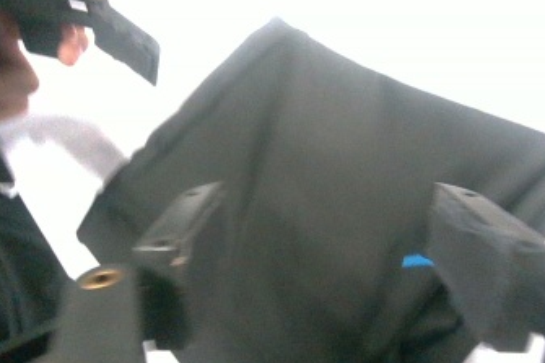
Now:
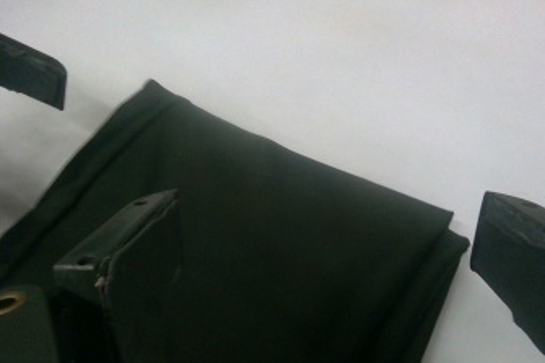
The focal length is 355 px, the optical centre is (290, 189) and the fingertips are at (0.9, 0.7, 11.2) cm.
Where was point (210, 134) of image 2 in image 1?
[326, 70]
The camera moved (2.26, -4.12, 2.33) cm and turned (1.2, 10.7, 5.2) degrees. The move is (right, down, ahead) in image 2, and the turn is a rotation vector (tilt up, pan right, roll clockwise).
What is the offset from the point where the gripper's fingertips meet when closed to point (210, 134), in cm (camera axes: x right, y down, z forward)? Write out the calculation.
In image 1: (326, 70)
Lens distortion: small
With the camera's turn undone = (326, 70) rotated by (-1.2, -10.7, -5.2) degrees = (249, 78)
Shift in y = 78 - 134 = -56 px
Pixels from centre = 78 - 189 = -111 px
Depth = (focal length * move down - pixels from centre * move ahead) / shift = (355 * (-4.12) - (-111) * 2.33) / (-56) = (-1462.6 - (-258.63)) / (-56) = -1203.97 / (-56) = 21.5 cm
Right of the camera = (x - centre x) * depth / focal length = (210 - 290) * 21.5 / 355 = -4.8 cm
Down from the camera = (y - centre y) * depth / focal length = (134 - 189) * 21.5 / 355 = -3.3 cm
Offset = (right, down, depth) - fingertips = (-4.8, -3.3, 21.5) - (0.9, 0.7, 11.2) = (-5.7, -4.0, 10.3) cm
Would closing now pinch that exact spot? no
